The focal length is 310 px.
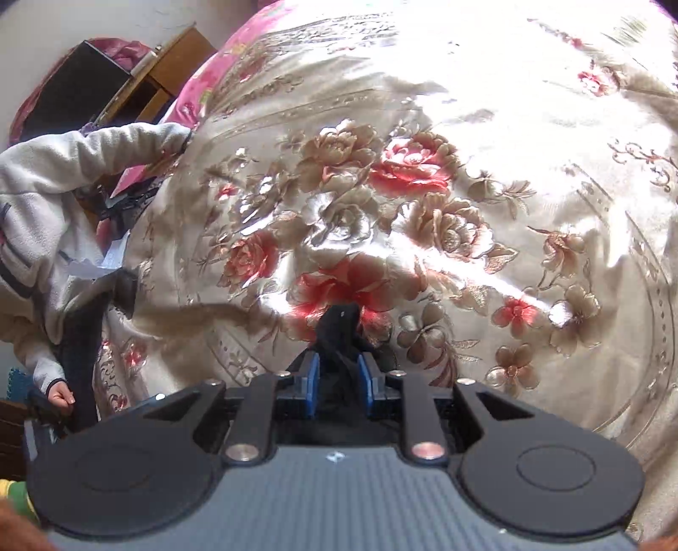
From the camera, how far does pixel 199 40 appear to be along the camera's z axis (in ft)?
3.62

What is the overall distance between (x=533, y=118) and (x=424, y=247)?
204mm

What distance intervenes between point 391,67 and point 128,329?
0.61 metres

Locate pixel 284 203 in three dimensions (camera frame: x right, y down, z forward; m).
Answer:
(-0.061, -0.099, 0.382)

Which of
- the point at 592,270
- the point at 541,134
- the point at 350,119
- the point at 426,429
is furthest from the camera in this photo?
the point at 350,119

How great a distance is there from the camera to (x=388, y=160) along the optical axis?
32.6 cm

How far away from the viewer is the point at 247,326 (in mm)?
322

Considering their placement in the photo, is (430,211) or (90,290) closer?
(430,211)

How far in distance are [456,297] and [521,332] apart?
0.06 m

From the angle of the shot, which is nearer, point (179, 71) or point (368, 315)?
point (368, 315)

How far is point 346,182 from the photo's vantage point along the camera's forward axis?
13.59 inches

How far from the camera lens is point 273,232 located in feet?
1.21

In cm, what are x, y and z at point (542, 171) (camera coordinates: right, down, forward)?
(20.1, -10.8, 24.1)

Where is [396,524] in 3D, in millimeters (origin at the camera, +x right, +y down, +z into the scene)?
(10, 37, 38)

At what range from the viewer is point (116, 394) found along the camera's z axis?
16.71 inches

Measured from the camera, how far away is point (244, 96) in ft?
1.78

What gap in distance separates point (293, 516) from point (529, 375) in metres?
0.22

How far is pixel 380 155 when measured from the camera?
0.34 meters

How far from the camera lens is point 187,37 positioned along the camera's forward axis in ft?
3.46

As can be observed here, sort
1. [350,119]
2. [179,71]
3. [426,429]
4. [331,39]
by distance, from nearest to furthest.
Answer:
[426,429], [350,119], [331,39], [179,71]

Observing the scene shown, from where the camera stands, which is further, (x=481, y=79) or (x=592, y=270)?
(x=481, y=79)

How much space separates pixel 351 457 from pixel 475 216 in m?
0.26

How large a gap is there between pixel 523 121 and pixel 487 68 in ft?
0.38
